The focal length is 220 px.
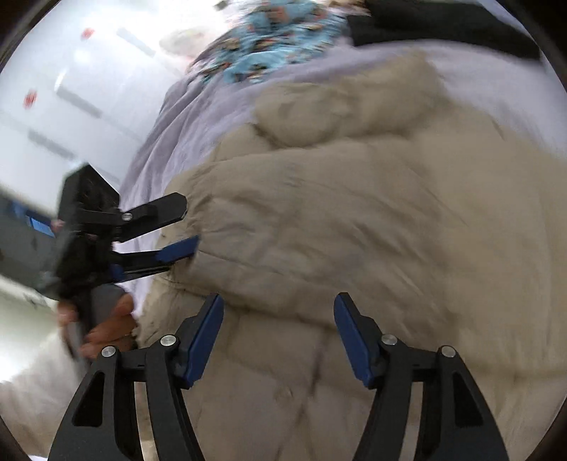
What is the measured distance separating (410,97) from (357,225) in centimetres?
12.9

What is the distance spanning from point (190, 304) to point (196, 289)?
0.067ft

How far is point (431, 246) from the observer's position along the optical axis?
122mm

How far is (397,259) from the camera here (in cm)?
13.4

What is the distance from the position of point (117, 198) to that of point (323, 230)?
21.9cm

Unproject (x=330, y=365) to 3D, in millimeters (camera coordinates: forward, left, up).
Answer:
(138, -35, -89)

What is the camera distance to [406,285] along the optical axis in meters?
0.125

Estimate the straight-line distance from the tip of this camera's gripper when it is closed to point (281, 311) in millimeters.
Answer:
46

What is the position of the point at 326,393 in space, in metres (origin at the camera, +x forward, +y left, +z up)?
(0.128, -0.032, -0.109)

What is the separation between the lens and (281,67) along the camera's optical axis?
0.315 metres

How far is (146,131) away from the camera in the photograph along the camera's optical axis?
123.1 cm

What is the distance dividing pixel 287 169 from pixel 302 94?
91mm

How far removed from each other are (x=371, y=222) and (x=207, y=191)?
187 millimetres

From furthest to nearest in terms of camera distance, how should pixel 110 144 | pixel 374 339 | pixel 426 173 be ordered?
1. pixel 110 144
2. pixel 426 173
3. pixel 374 339

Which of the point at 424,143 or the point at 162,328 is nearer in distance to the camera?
the point at 424,143

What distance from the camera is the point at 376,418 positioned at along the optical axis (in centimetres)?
4.2

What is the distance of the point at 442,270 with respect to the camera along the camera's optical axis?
11.5 cm

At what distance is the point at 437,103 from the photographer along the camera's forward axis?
0.125 metres

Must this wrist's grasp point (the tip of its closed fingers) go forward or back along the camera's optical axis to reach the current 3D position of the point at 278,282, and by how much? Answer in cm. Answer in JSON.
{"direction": "forward", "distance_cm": 4.4}

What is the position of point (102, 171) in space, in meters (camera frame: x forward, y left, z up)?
(1.031, 1.179, 0.467)

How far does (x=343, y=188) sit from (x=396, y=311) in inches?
3.88

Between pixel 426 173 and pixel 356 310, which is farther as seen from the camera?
pixel 426 173

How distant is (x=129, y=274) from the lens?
179 mm

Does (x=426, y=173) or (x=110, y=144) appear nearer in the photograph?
(x=426, y=173)

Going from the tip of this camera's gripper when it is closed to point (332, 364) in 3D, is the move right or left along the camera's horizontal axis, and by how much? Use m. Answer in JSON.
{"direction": "right", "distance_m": 0.036}

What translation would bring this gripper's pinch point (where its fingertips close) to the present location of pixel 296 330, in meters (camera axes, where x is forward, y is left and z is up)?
(0.031, -0.010, -0.032)

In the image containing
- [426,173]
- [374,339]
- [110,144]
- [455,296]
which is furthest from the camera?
[110,144]
